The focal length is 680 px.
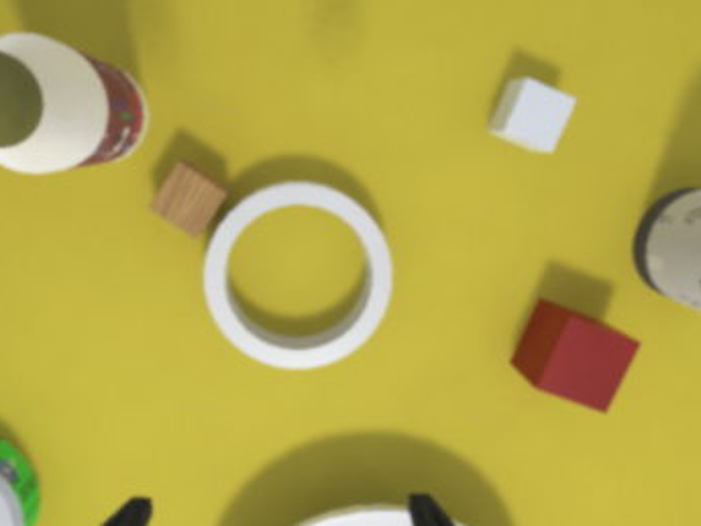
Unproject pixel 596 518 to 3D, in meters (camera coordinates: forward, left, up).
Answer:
(0.418, -0.150, -0.157)

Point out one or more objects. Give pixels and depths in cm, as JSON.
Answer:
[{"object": "bottle", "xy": [35, 104], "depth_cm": 20.9}, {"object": "cube", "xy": [188, 198], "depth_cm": 33.0}, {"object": "block", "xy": [573, 355], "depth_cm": 35.2}]

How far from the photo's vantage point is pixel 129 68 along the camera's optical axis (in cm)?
34.3

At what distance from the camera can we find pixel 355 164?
0.36 metres

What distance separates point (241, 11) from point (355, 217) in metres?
0.12

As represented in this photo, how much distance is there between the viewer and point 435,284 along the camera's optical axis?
38.1 cm

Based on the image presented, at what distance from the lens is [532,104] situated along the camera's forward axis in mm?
341

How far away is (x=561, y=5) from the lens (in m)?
0.36

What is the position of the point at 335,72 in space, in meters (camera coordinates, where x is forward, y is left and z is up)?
(0.355, 0.008, 0.097)

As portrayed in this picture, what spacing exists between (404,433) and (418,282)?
9.0 centimetres

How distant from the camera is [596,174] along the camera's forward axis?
37.9cm

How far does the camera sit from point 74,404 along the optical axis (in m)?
0.37

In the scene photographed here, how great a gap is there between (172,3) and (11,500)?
0.27 metres

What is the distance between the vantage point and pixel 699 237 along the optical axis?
0.33 meters
